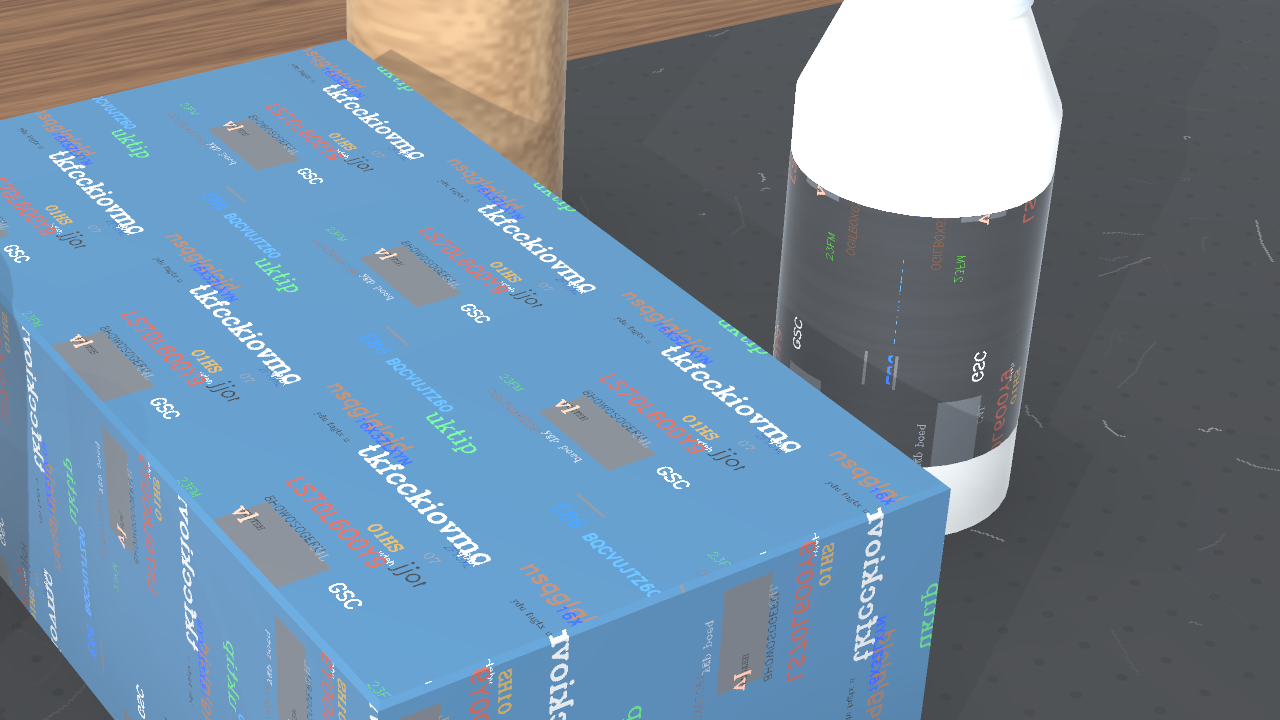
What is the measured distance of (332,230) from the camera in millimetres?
406

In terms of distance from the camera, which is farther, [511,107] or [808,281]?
[511,107]

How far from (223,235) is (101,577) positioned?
0.06m

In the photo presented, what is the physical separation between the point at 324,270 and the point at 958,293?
103mm

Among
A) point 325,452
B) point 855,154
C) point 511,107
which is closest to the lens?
point 325,452

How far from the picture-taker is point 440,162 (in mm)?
428

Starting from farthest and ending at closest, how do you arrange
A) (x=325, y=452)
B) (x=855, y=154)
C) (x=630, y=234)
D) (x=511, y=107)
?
(x=630, y=234)
(x=511, y=107)
(x=855, y=154)
(x=325, y=452)

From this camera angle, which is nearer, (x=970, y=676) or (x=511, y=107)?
(x=970, y=676)

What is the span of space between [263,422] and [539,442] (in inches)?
1.52

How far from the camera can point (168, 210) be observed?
41.0 cm

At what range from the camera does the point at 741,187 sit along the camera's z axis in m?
0.55

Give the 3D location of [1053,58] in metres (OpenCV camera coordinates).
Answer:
(0.099, -0.072, 0.618)

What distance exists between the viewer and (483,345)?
37.9 cm

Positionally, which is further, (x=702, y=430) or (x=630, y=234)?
(x=630, y=234)

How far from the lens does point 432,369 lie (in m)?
0.37

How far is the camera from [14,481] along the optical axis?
40.3 cm

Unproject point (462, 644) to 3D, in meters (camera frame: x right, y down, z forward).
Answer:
(-0.022, 0.035, 0.319)

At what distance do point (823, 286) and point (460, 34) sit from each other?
9.9 cm

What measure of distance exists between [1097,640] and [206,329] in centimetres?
15.4

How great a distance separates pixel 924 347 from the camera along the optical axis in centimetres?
42.5

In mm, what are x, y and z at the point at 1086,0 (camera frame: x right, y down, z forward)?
(112, -90, 648)

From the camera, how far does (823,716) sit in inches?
14.22

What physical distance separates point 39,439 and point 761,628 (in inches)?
4.62
